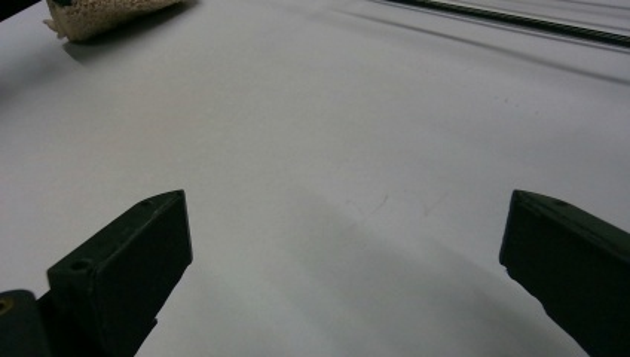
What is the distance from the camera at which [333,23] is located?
24.3 cm

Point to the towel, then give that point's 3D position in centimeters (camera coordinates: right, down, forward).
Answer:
(97, 15), at (-20.7, -15.5, 30.5)

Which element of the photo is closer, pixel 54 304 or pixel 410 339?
pixel 54 304

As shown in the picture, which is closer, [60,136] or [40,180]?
[40,180]

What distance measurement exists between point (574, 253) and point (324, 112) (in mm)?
142

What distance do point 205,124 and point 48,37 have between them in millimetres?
329

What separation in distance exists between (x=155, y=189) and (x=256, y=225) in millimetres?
73

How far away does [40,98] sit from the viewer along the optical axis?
29.3cm

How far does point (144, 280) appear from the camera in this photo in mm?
68

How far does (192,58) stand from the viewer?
0.265 meters

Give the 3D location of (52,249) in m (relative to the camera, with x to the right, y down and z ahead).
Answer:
(-0.147, 0.040, 0.179)

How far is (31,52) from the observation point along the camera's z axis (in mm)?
368

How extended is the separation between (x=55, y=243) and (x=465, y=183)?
8.63 inches

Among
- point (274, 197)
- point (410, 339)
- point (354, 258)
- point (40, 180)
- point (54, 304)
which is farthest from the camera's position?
point (40, 180)

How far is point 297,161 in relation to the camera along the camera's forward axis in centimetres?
17.2

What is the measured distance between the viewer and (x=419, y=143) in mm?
159

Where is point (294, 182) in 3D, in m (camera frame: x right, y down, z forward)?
(-0.010, 0.002, 0.165)

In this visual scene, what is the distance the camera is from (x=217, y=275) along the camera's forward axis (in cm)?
14.5
